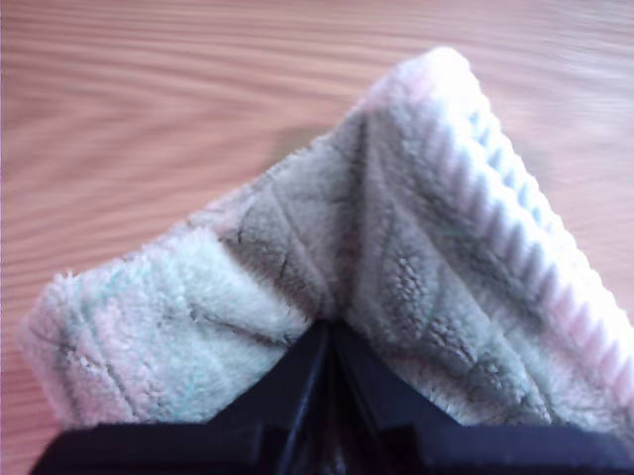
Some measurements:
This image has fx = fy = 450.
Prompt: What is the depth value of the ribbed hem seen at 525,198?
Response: Maybe 4.0 inches.

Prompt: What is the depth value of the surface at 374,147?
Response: Maybe 4.1 inches.

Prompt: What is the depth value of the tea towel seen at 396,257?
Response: Maybe 4.1 inches.

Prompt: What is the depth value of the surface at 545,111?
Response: Maybe 6.0 inches.

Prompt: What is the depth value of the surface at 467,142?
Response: Maybe 3.9 inches.

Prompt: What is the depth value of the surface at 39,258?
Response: Maybe 5.1 inches.

